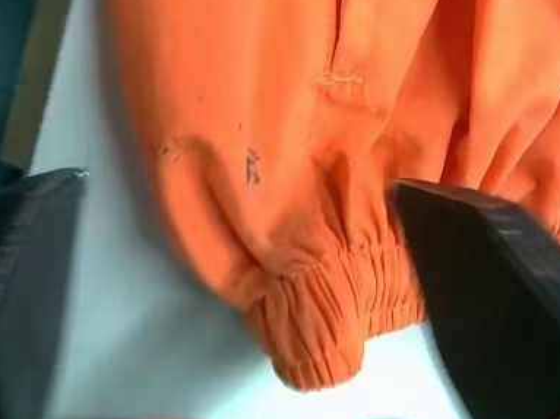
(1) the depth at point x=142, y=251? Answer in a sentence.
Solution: In camera coordinates, point x=142, y=251 has a depth of 12.9 cm.
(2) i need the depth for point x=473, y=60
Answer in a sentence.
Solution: The camera sees point x=473, y=60 at a depth of 13.4 cm.
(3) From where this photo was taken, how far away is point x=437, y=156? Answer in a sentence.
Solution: The camera is separated from point x=437, y=156 by 13.9 cm.
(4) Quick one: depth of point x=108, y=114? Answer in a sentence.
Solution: In this image, the depth of point x=108, y=114 is roughly 11.9 cm.
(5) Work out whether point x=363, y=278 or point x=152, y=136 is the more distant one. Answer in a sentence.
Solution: Between point x=363, y=278 and point x=152, y=136, the more distant from the lens is point x=363, y=278.
